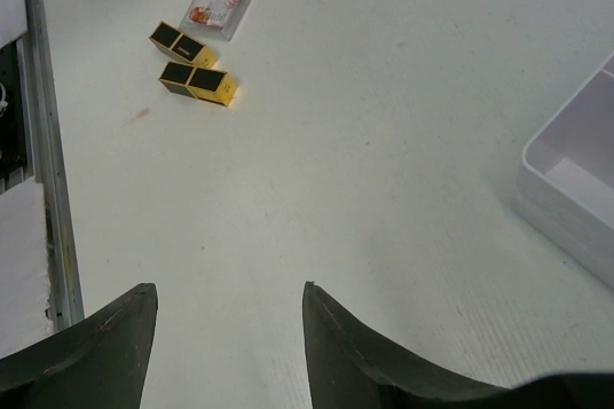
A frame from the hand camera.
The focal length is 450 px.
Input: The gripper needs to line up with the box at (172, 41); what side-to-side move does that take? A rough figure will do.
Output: Estimate: 7 cm left.
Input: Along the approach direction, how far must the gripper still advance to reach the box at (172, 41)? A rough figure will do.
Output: The box at (172, 41): 35 cm.
